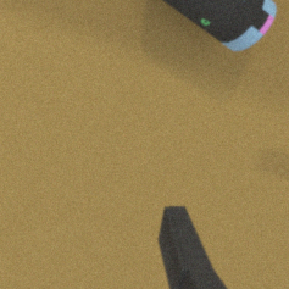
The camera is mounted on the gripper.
Query: camera distance: the spot at (86, 12) less than the spot at (230, 273)?
Result: Yes.
Query: What's the depth to the spot at (29, 273), in mm?
Result: Approx. 310 mm.
Query: Using depth, how far is the spot at (230, 273) from the spot at (29, 273), in mm?
Result: Approx. 154 mm.
Query: How far is the spot at (111, 276) from me, looking through this camera, in mm?
Result: Approx. 326 mm.
Query: Estimate, in the real 3D scene, the distance from the spot at (111, 276) to the spot at (86, 12). Give it in mm.
Result: Approx. 202 mm.
